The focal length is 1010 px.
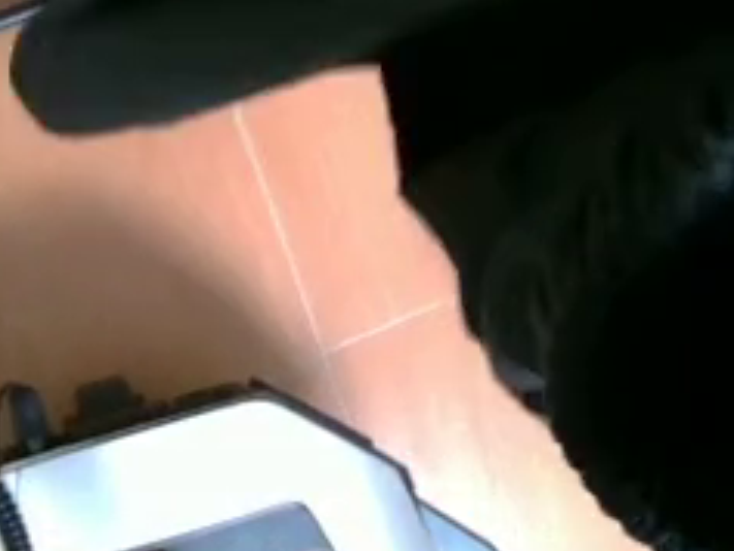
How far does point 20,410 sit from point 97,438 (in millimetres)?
71

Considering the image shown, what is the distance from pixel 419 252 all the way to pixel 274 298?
0.177 m

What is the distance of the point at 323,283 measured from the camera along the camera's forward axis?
111.7cm

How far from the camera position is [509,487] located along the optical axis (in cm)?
121.4

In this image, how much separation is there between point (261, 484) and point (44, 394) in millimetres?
304

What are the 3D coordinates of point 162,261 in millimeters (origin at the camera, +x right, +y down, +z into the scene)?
(-216, -15, 1051)

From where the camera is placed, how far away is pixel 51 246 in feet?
3.312

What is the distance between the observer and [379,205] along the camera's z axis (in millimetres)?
1136

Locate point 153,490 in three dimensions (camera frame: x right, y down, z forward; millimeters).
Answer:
(-174, 174, 808)

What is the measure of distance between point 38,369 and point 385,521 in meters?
0.389

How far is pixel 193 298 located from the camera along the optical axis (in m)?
1.065

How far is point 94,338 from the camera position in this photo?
103.0 cm

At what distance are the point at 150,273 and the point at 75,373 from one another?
0.422 feet

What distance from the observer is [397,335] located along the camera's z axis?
1151 mm

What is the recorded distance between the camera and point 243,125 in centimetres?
107.9

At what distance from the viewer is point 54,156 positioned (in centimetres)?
100.7

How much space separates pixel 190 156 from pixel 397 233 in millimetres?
248

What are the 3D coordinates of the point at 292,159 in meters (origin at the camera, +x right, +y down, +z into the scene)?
(-0.083, -0.126, 1.097)
